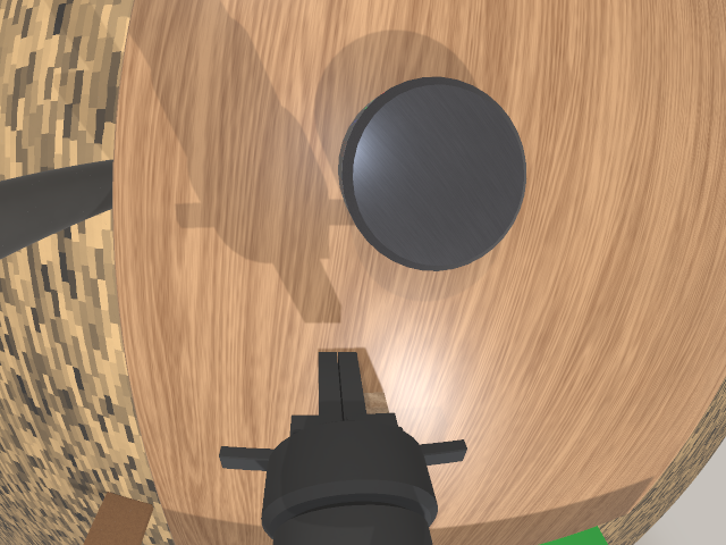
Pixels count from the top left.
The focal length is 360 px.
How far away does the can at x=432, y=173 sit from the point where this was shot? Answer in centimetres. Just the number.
14.2
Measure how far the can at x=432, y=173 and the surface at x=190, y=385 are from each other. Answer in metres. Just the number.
0.189
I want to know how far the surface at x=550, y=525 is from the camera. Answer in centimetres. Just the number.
34.6
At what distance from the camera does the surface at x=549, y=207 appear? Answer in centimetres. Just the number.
19.1
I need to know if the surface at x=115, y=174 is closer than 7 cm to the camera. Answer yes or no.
no
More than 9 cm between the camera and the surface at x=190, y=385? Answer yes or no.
yes
